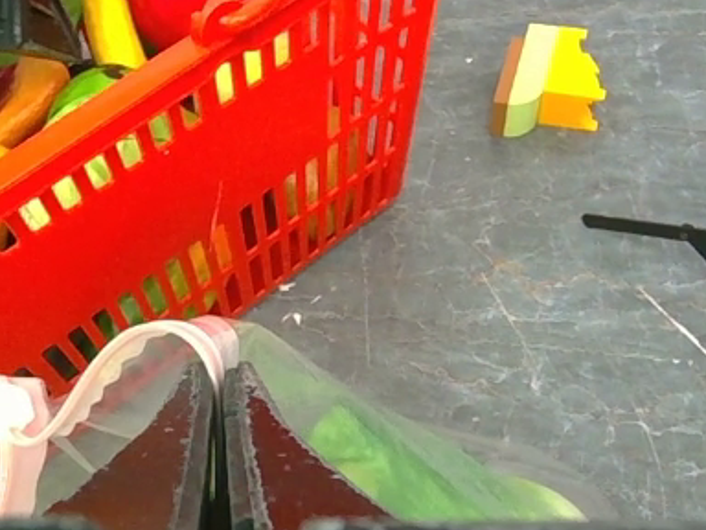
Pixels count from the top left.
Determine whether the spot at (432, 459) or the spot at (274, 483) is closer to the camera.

the spot at (274, 483)

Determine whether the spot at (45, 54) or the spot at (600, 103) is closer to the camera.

the spot at (45, 54)

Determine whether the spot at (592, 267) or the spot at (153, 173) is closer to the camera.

the spot at (153, 173)

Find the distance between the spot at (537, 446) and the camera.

44.3cm

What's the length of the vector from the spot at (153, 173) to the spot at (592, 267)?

28.7cm

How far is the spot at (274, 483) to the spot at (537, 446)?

37.8cm

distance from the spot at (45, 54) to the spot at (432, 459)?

29.7cm

